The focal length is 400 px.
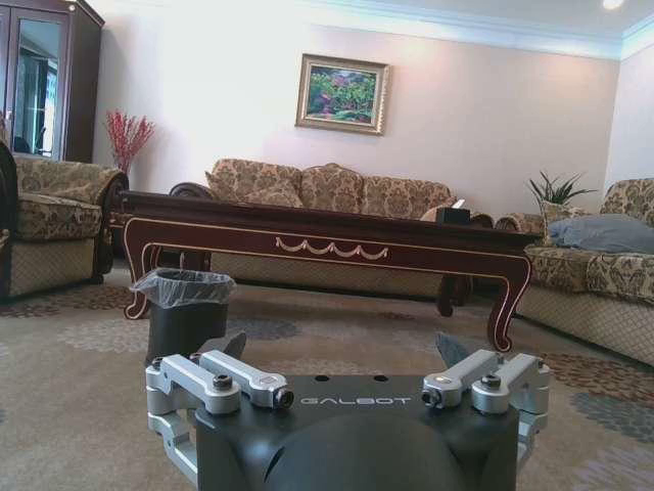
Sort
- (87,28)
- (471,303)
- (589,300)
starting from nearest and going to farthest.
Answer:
1. (589,300)
2. (471,303)
3. (87,28)

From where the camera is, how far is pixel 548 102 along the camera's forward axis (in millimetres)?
3699

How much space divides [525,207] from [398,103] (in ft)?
4.973

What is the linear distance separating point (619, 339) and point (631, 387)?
15.08 inches

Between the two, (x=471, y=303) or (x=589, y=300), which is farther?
(x=471, y=303)

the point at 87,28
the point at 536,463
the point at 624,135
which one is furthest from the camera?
the point at 624,135

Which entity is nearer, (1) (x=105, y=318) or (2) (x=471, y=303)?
(1) (x=105, y=318)

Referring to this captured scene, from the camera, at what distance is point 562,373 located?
143.6cm

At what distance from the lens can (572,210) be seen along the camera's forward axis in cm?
240.1

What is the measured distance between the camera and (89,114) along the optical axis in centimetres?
344.2

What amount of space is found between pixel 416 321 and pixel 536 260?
2.513 ft

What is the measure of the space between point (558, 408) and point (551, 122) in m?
3.412

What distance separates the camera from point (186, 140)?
3602 mm

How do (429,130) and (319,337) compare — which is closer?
(319,337)

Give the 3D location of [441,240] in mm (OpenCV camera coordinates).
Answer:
(488, -31, 1625)

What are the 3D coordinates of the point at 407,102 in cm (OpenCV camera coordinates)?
(78.2, -133.4, 365.2)

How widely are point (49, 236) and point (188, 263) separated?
67.7cm

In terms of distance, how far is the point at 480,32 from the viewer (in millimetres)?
3641

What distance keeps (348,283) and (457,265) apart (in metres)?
1.202

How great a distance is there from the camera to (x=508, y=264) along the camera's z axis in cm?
164.4

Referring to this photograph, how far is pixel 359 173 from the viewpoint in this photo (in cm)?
367.6

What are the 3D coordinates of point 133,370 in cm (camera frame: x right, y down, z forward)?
(-51.2, 33.3, 108.2)

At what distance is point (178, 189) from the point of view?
2665 mm
